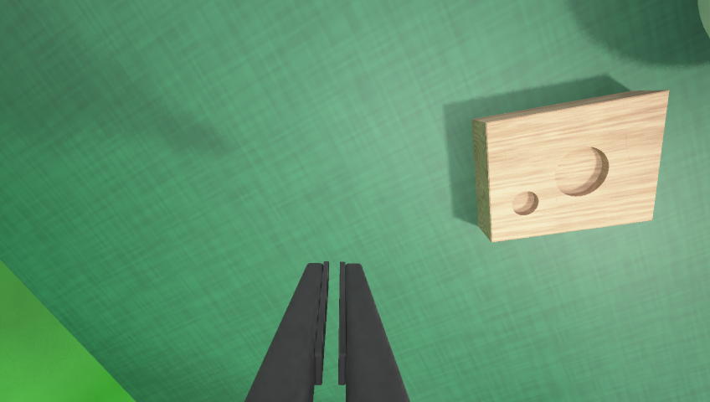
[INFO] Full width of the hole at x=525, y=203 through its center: 1.3 centimeters
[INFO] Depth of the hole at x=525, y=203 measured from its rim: 0.5 centimeters
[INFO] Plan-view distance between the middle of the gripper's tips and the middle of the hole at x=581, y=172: 11.9 centimeters
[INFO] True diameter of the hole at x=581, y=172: 2.6 centimeters
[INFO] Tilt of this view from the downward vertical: 19°
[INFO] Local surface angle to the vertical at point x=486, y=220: 0°
